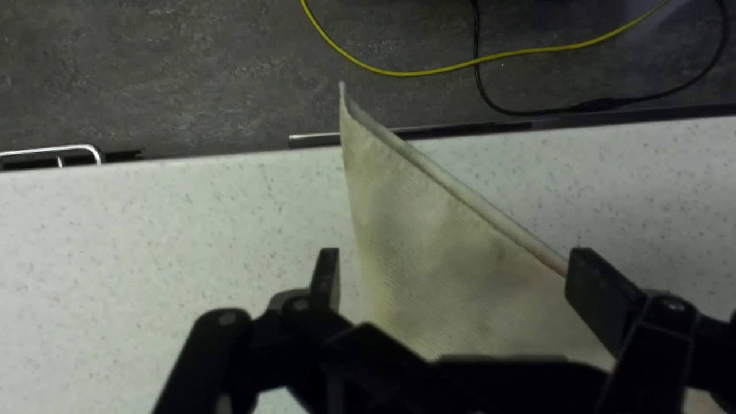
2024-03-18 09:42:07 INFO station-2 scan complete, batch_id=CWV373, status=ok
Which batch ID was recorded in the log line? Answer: The recorded batch ID was CWV373.
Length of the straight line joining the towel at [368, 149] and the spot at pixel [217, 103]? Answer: 42.1 inches
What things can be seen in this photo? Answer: A cloth, a speckled white countertop, a yellow cable, a black cable, a metal handle and a black gripper
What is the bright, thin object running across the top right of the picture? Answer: A yellow cable
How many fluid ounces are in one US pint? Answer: 16 fluid ounces
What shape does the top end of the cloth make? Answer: It narrows to a sharp, pointed corner.
